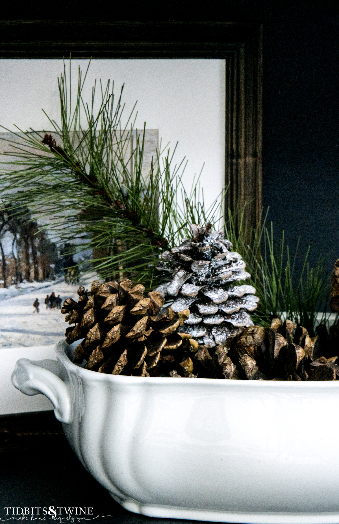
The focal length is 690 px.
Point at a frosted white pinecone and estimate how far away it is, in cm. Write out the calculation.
Location: (208, 286)
Edges: (191, 225), (227, 338)
Size in the image = sqrt((227 - 191)^2 + (338 - 225)^2) = 119 px
True size: about 8.3 cm
Distance from the camera = focal length * true size / size in the image = 690 * 8.3 / 119 = 48.1 cm
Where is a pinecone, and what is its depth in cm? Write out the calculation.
Location: (128, 331)
Edges: (62, 307), (193, 356)
Size in the image = sqrt((193 - 62)^2 + (356 - 307)^2) = 140 px
True size: about 8.7 cm
Distance from the camera = focal length * true size / size in the image = 690 * 8.7 / 140 = 42.9 cm
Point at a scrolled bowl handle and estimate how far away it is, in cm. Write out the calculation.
Location: (43, 385)
Edges: (17, 360), (70, 410)
Size in the image = sqrt((70 - 17)^2 + (410 - 360)^2) = 73 px
True size: about 4.6 cm
Distance from the camera = focal length * true size / size in the image = 690 * 4.6 / 73 = 43.5 cm
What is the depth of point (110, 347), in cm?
42.3
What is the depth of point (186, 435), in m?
0.398
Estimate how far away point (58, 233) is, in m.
0.545
